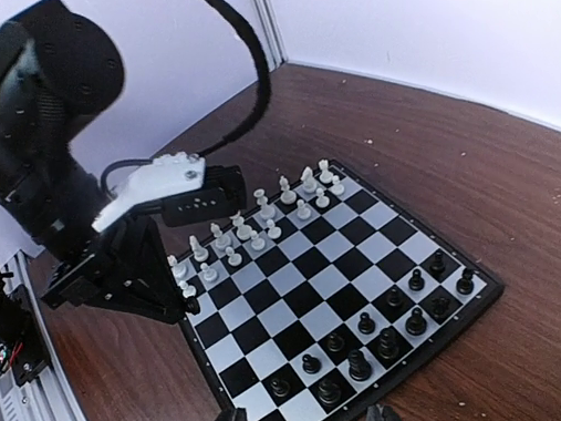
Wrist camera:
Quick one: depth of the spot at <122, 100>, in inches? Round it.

26 inches.

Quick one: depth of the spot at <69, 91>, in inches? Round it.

6 inches.

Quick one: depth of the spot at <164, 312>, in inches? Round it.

11 inches.

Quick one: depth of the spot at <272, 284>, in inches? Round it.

15 inches.

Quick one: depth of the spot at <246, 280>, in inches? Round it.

16 inches.

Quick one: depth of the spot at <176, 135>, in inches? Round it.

31 inches.

